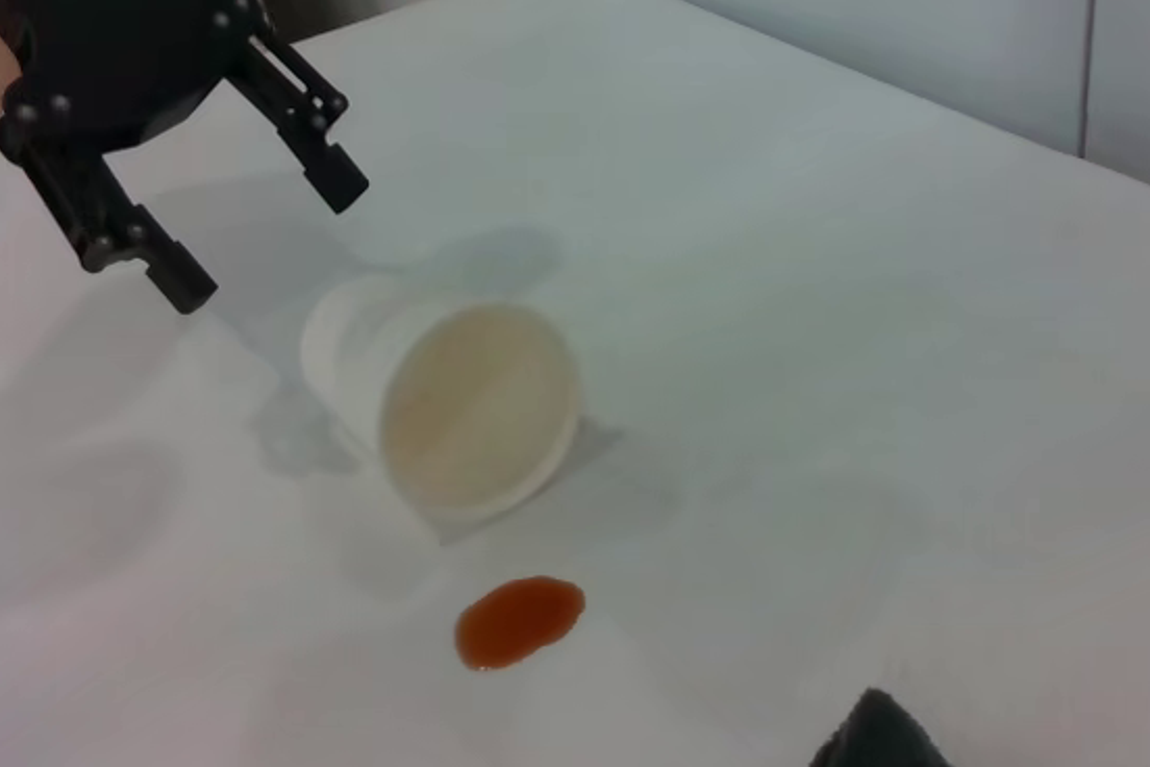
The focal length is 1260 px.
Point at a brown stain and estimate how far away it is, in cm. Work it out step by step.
Location: (526, 615)
Endpoints: (458, 652), (575, 588)
Apparent span = sqrt((575 - 458)**2 + (652 - 588)**2) = 133 px
Real span ~ 3.9 cm
Distance from the camera = focal length * real span / apparent span = 1260 * 3.9 / 133 = 36.9 cm
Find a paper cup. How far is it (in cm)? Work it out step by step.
Location: (453, 388)
Endpoints: (362, 280), (543, 484)
Apparent span = sqrt((543 - 362)**2 + (484 - 280)**2) = 273 px
Real span ~ 9.1 cm
Distance from the camera = focal length * real span / apparent span = 1260 * 9.1 / 273 = 42.0 cm
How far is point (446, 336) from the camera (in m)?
0.38
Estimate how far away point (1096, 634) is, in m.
0.34
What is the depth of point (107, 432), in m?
0.48
